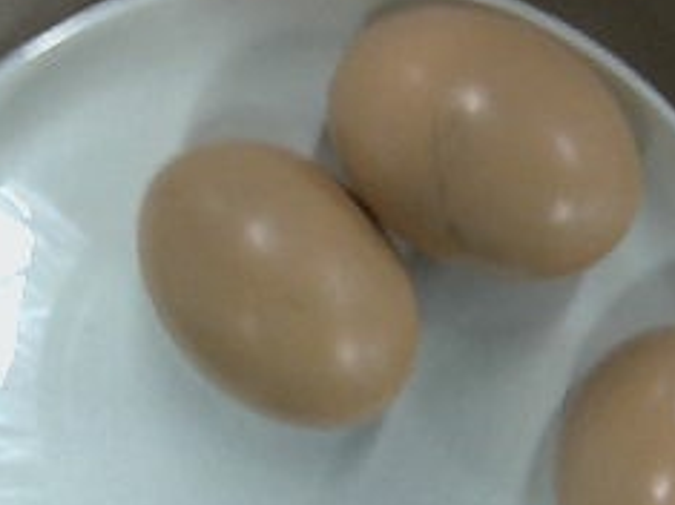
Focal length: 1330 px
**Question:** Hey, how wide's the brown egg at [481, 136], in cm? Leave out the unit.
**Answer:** 5.5

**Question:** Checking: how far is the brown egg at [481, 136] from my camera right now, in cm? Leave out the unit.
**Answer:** 22.2

